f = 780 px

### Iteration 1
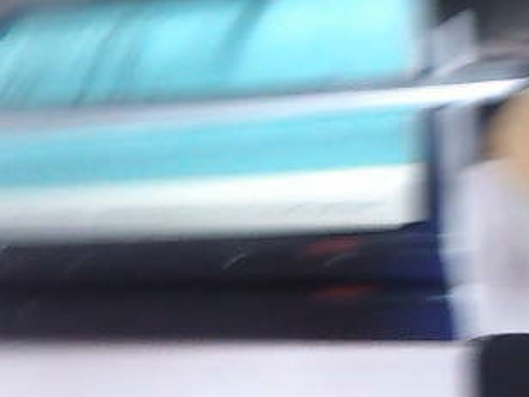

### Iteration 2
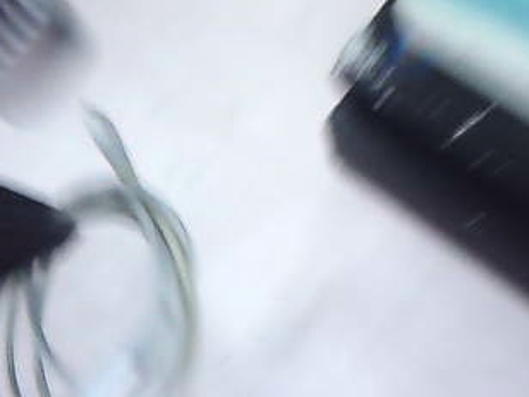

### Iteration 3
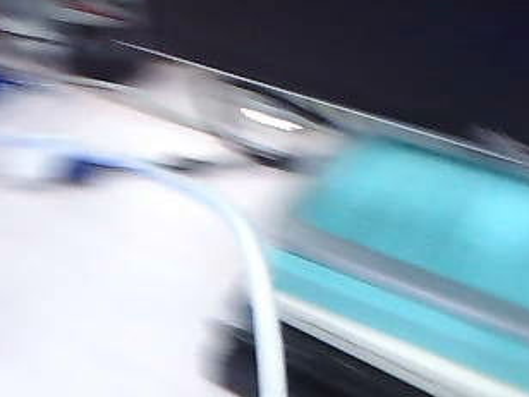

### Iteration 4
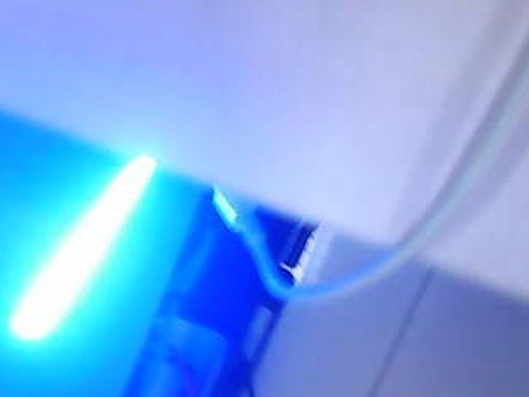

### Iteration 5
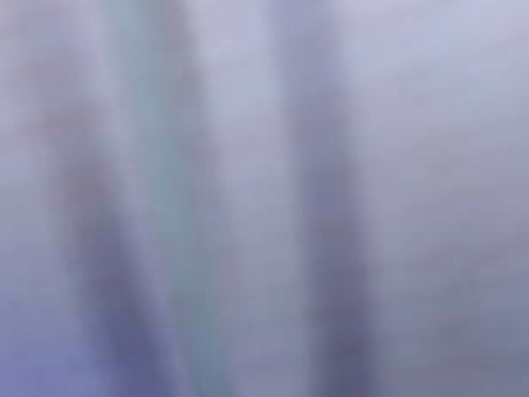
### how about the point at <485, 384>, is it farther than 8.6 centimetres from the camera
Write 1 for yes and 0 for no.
0

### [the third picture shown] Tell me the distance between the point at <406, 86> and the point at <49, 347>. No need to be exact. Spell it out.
thirty-two centimetres

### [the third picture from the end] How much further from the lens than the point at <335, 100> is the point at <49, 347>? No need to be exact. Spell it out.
twelve centimetres

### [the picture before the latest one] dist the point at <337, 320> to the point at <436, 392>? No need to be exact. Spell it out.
eighteen centimetres

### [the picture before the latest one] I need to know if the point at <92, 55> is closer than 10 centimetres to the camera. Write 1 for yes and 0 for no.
0

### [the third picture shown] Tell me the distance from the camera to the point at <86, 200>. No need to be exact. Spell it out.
sixty-nine centimetres

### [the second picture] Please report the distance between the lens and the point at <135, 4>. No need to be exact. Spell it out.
forty centimetres

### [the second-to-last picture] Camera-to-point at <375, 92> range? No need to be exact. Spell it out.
sixteen centimetres

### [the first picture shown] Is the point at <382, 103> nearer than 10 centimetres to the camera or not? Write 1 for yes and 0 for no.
0

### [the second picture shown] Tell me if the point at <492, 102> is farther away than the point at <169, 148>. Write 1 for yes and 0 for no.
0

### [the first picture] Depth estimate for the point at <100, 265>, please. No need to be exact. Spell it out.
thirty-nine centimetres

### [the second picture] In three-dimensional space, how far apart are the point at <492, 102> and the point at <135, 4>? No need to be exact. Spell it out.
twenty-one centimetres

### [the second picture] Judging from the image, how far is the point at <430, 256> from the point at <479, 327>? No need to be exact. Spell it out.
three centimetres

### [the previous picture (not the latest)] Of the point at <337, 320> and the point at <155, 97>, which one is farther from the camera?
the point at <337, 320>

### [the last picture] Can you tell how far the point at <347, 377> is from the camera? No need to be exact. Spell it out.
six centimetres

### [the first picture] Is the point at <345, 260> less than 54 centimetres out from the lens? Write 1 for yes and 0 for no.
1

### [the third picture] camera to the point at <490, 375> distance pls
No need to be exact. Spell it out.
forty-two centimetres

